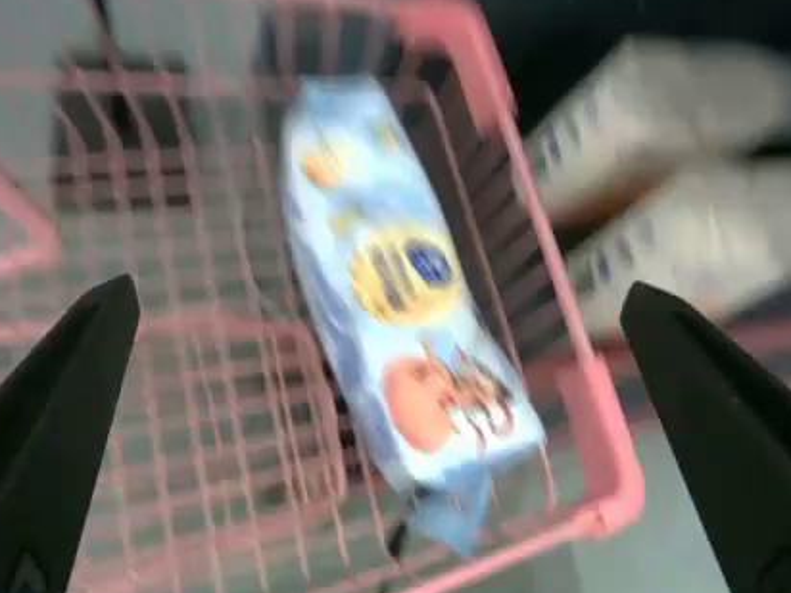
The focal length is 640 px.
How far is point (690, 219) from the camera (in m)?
0.427
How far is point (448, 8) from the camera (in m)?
0.367
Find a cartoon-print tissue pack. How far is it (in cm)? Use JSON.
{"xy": [429, 382], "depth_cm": 30.8}
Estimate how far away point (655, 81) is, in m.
0.462
